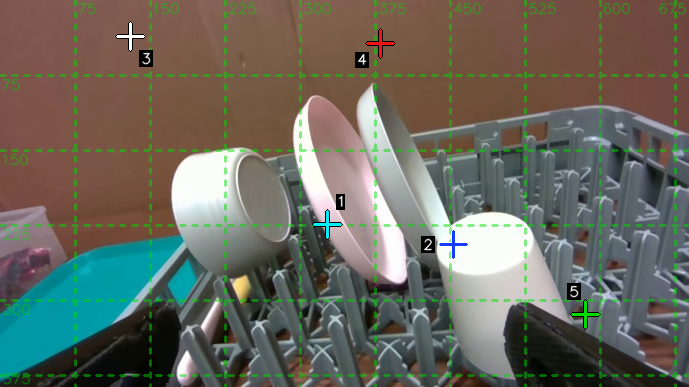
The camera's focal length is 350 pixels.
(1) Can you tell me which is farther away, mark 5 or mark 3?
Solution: mark 3
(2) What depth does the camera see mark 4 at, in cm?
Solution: 53.6
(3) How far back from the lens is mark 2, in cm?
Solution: 21.6
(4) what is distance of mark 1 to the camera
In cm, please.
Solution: 23.6
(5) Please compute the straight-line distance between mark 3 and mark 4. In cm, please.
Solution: 42.3
